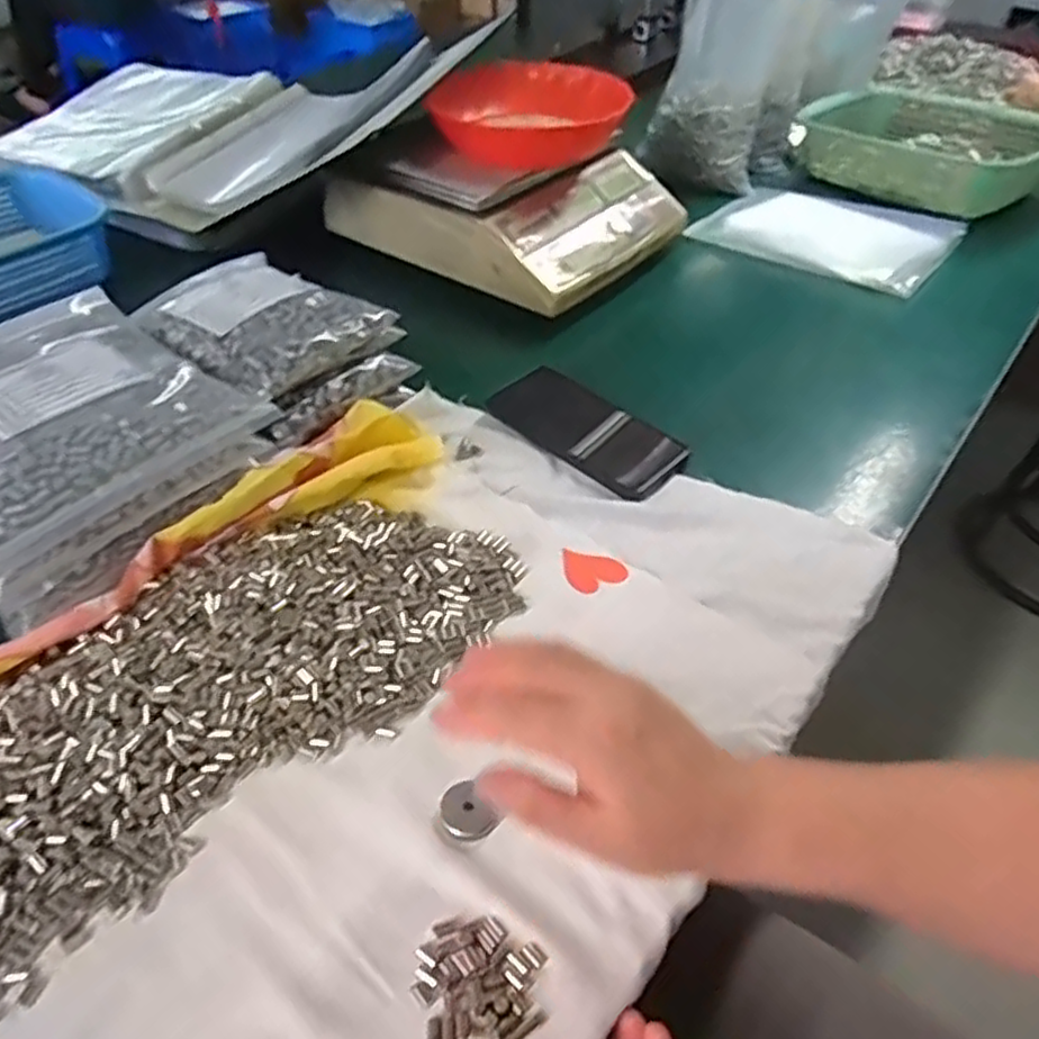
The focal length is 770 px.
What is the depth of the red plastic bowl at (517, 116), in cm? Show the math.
Edges: (424, 101), (635, 101)
Actual span ~ 22.6 cm
Apparent span = 635 - 424 = 211 px
Depth = focal length * actual span / apparent span = 770 * 22.6 / 211 = 82.5 cm
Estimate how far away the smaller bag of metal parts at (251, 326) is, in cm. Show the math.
Edges: (131, 316), (403, 334)
Actual span ~ 21.1 cm
Apparent span = sqrt((403 - 131)**2 + (334 - 316)**2) = 273 px
Depth = focal length * actual span / apparent span = 770 * 21.1 / 273 = 59.5 cm
